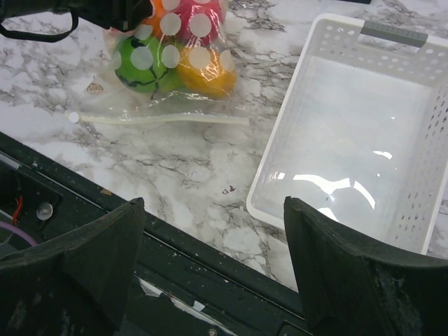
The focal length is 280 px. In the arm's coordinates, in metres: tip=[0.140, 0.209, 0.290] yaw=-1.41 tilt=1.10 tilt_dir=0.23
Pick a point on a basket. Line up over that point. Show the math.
Basket: pixel (357, 147)
Spot straight below the gripper: (251, 224)
Offset right in the image: about 0.165 m
Offset up in the image: about 0.110 m
Image right, in the arm's axes = (cos(yaw), sin(yaw)) = (cos(-1.41), sin(-1.41)) = (0.160, -0.987)
Image up, in the arm's axes = (-sin(yaw), cos(yaw)) = (0.987, 0.160)
Move = offset right * image right + offset up * image up = 0.165 * (0.160, -0.987) + 0.110 * (0.987, 0.160) = (0.135, -0.145) m
New position = tip + move = (0.140, 0.209) + (0.135, -0.145) = (0.275, 0.064) m
Length of the move = sqrt(0.135^2 + (-0.145)^2) = 0.198 m
Lined up before moving (within 0.02 m)? 0.198 >= 0.02, so no
